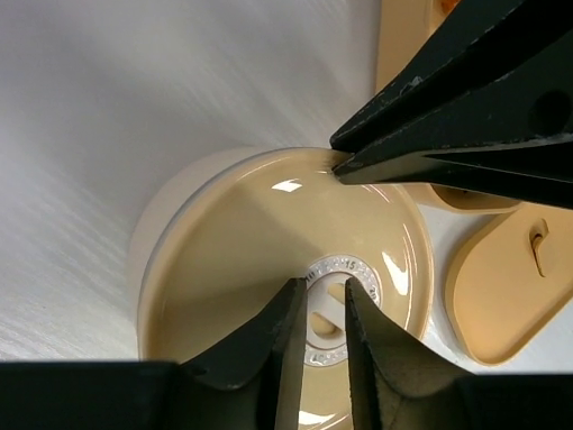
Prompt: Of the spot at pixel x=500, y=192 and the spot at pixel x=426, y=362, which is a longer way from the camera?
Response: spot at pixel x=500, y=192

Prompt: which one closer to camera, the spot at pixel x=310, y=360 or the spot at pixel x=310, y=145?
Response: spot at pixel x=310, y=360

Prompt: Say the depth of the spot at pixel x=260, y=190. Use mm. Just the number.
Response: 130

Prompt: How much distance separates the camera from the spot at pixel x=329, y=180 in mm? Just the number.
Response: 141

